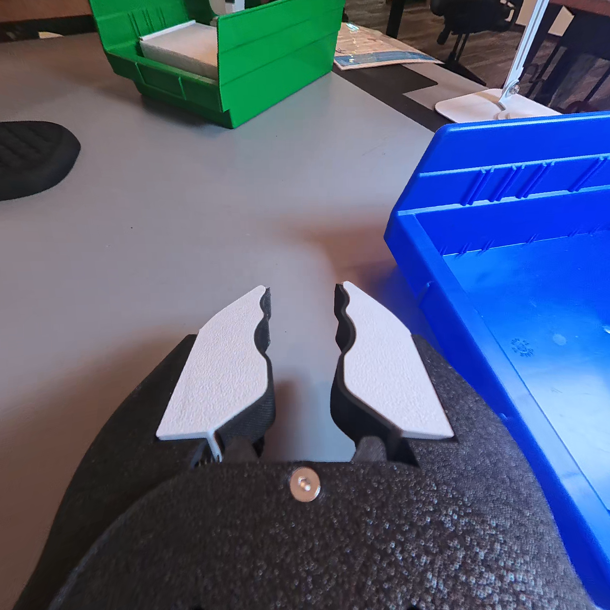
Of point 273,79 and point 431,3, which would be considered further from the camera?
point 431,3

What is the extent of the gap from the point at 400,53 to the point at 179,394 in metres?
0.717

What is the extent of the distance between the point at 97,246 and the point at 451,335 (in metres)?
0.286

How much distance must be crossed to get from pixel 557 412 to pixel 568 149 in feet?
0.563

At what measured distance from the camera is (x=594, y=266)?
0.745ft

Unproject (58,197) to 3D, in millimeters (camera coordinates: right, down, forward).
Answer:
(-248, -109, 258)

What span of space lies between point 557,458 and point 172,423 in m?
0.144

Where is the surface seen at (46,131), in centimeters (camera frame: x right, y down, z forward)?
(-29.0, -19.4, 28.7)

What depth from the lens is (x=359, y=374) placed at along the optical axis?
78mm

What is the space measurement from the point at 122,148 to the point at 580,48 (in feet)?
5.780

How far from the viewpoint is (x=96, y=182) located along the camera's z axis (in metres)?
0.272

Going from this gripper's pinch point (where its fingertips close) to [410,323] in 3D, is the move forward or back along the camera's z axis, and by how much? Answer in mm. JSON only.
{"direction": "forward", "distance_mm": 49}

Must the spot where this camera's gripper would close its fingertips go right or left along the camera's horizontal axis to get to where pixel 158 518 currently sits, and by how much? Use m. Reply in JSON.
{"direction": "left", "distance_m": 0.025}

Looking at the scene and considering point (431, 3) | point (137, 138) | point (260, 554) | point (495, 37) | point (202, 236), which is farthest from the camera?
point (495, 37)

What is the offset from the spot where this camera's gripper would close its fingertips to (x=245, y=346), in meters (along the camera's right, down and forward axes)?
(-0.020, 0.023, -0.056)

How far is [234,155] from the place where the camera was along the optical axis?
307 millimetres

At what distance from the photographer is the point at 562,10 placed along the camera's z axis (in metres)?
2.826

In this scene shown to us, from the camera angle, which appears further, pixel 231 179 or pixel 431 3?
pixel 431 3

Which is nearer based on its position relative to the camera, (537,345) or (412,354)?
(412,354)

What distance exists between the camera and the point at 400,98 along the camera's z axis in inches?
15.90

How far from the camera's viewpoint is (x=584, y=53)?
41.13 inches

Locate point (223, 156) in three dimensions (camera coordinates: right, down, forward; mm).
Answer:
(-97, -177, 305)

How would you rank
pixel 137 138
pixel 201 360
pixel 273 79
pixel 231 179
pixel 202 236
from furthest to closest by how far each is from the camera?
pixel 273 79 → pixel 137 138 → pixel 231 179 → pixel 202 236 → pixel 201 360

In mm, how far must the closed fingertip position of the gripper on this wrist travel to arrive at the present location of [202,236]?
141

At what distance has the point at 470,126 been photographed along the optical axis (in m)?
0.144

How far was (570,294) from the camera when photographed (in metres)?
0.210

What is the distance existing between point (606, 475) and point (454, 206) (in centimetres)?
18.4
